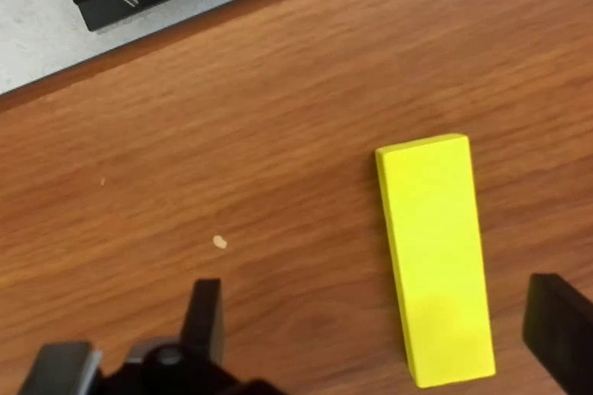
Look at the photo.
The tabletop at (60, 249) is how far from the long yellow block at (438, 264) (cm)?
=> about 14.3 cm
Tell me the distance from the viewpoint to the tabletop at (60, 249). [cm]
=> about 21.7 cm
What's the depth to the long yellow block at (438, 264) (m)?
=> about 0.202 m
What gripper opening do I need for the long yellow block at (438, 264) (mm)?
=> about 32 mm
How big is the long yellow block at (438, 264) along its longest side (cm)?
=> about 9.3 cm
